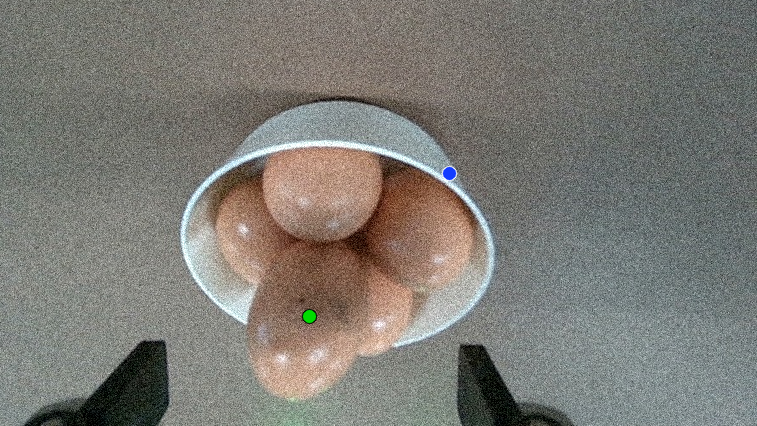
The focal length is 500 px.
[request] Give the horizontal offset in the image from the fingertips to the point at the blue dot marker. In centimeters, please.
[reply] 4.6 right
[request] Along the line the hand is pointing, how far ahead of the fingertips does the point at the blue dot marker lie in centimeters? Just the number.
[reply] 1.8
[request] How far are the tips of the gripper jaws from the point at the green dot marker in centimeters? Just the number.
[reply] 1.8
